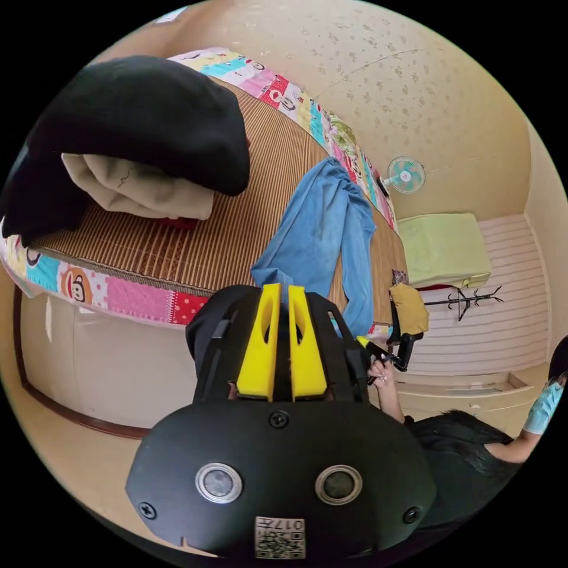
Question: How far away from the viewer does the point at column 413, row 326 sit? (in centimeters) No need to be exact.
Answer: 89 centimeters

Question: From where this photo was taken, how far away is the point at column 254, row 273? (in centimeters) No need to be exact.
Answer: 36 centimeters

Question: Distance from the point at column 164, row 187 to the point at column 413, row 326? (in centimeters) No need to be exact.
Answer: 128 centimeters

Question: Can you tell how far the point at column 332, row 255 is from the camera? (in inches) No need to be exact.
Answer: 22 inches

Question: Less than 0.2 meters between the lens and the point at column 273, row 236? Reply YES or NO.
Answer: NO

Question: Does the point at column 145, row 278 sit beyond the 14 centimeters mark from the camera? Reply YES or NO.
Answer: YES

